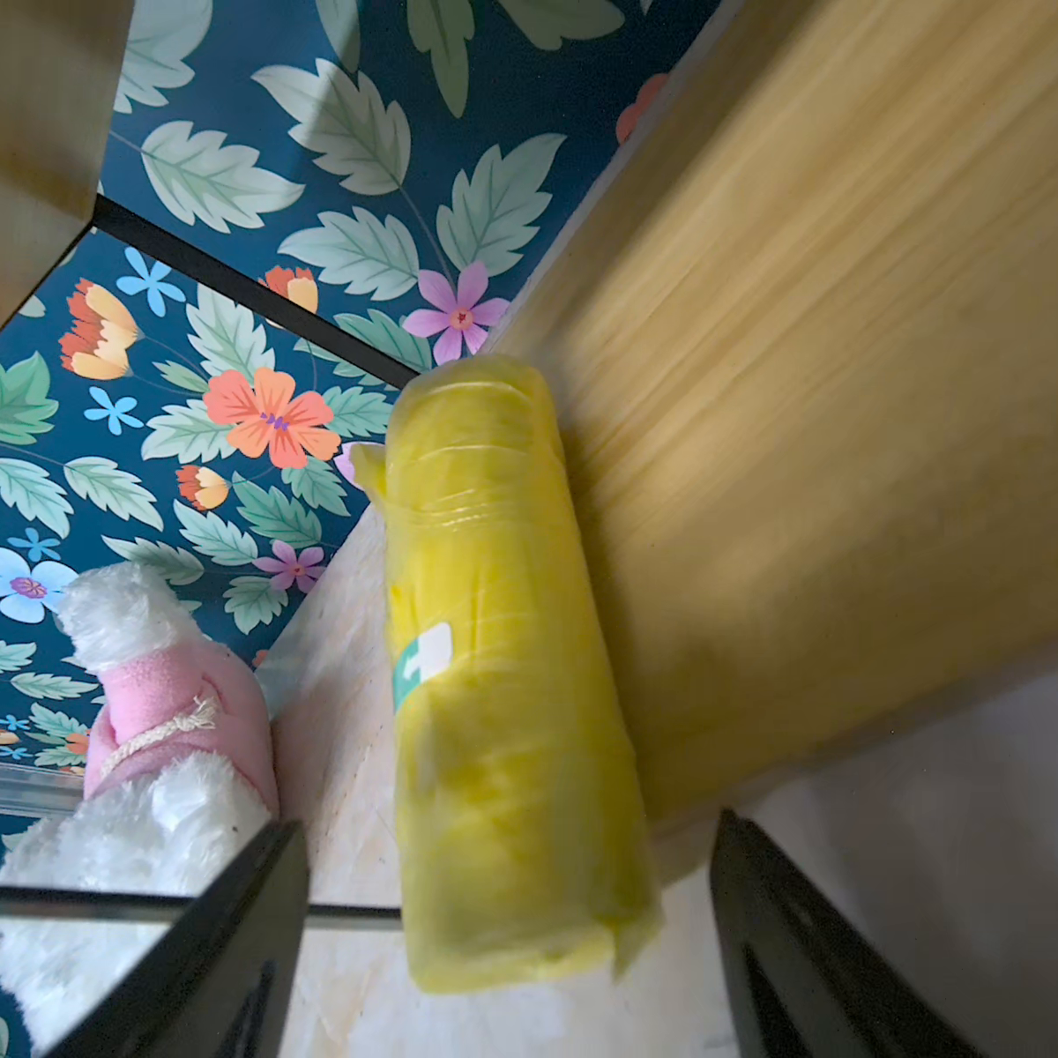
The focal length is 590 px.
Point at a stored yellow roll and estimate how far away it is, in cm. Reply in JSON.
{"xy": [525, 861], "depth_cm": 10.4}
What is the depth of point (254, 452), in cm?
40.0
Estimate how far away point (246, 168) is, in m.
0.284
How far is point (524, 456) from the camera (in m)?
0.157
